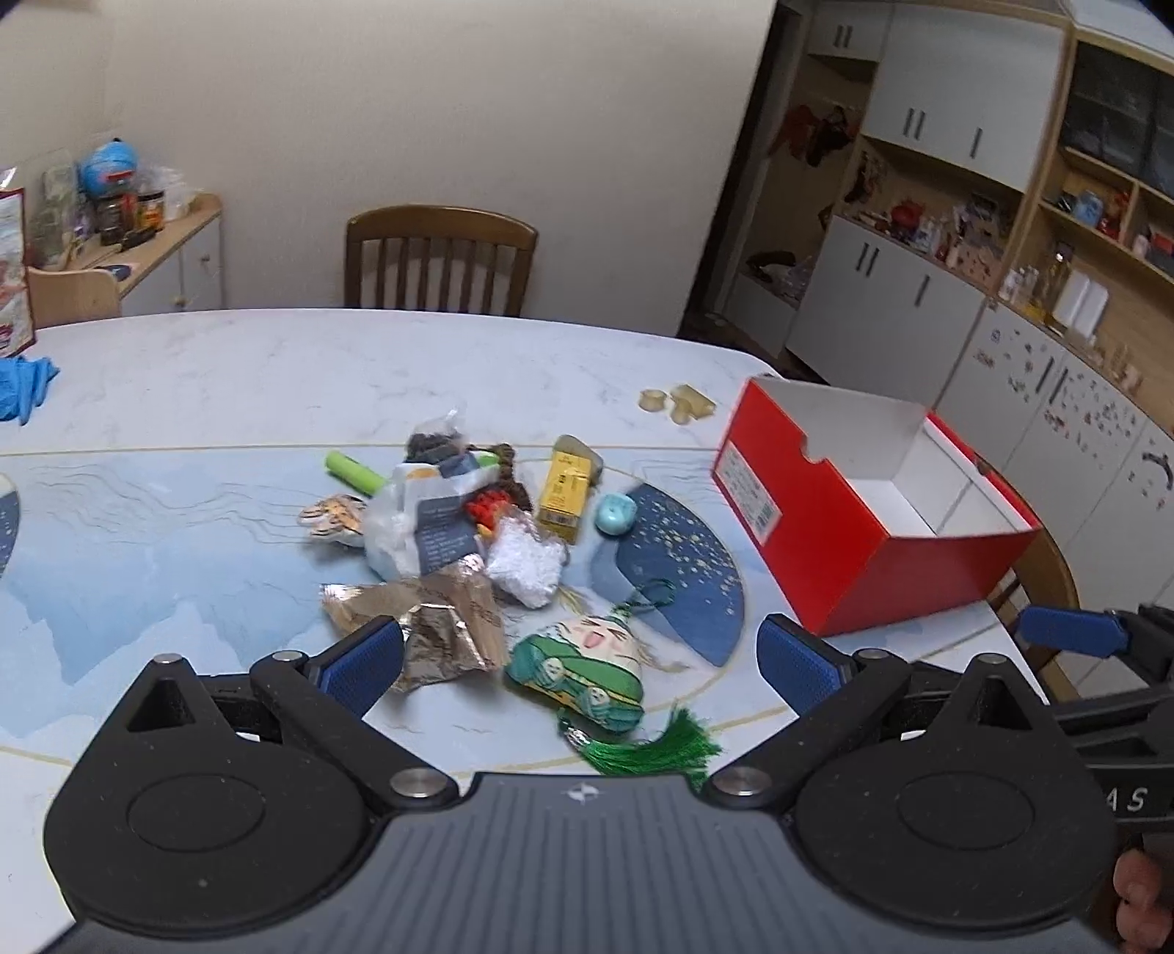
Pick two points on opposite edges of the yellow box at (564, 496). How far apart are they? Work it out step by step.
Actual span ≈ 3.3 cm
Edge pixels: (542, 490), (585, 502)
Span in pixels = sqrt((585 - 542)^2 + (502 - 490)^2) = 45 px
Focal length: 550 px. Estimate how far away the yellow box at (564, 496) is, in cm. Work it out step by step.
Distance = focal length * actual span / span in pixels = 550 * 3.3 / 45 = 40.3 cm
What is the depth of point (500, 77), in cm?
99.0
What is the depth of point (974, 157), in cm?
149.2
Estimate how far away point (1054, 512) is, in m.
1.406
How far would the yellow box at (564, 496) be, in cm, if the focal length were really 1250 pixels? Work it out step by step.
Distance = focal length * actual span / span in pixels = 1250 * 3.3 / 45 = 91.7 cm
